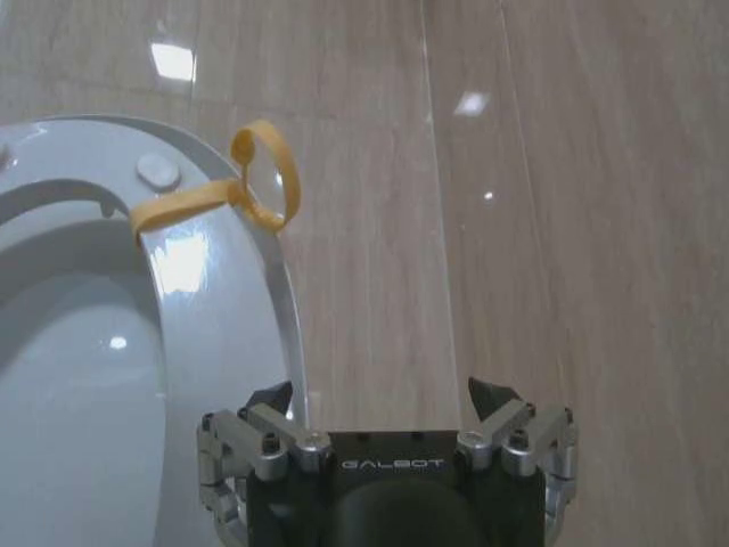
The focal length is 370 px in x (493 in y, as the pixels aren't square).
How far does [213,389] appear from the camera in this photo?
23.3cm

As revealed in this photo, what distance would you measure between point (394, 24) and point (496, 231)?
47.6 cm

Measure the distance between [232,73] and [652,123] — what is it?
2.180 ft

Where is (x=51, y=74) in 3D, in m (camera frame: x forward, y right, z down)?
(0.619, -0.534, -0.258)

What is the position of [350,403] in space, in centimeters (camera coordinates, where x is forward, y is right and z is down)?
(58.7, -2.8, 14.9)

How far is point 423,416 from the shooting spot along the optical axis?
0.60 metres

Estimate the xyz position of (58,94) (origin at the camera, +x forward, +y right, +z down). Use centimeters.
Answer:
(61.4, -51.9, -23.2)

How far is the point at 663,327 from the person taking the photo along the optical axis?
32.2 centimetres

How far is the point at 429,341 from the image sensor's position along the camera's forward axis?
0.65 metres

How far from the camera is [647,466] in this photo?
333 millimetres

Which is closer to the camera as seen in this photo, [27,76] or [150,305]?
[150,305]

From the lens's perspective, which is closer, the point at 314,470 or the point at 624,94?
the point at 314,470

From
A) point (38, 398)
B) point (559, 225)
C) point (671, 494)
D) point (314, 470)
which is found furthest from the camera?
point (559, 225)

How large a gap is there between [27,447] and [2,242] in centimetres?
11.8

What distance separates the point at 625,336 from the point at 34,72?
2.953 feet

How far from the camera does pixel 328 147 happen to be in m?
0.72

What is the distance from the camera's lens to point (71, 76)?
627mm

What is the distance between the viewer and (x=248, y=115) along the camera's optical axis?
27.43 inches

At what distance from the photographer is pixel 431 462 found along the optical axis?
0.394ft

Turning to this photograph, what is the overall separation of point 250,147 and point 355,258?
0.37 m

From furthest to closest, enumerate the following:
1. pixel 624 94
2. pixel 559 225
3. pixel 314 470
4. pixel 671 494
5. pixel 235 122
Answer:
pixel 235 122, pixel 559 225, pixel 624 94, pixel 671 494, pixel 314 470

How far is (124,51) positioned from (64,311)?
0.52m

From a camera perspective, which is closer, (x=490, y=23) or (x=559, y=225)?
(x=559, y=225)
